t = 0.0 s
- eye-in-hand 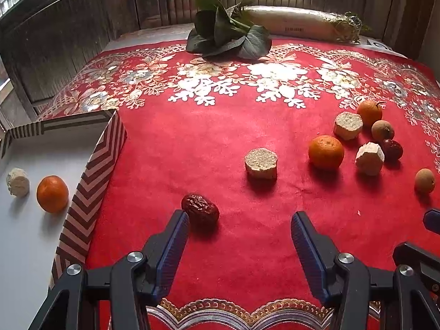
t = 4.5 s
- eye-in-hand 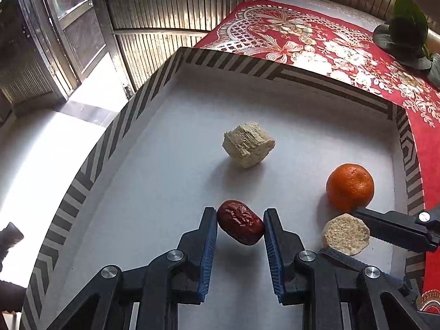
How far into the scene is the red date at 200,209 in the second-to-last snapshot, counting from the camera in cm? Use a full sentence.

The red date at 200,209 in the second-to-last snapshot has a depth from the camera of 14.6 cm.

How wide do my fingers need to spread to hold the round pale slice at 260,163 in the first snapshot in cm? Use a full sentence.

Measured across, the round pale slice at 260,163 in the first snapshot comes to 2.6 cm.

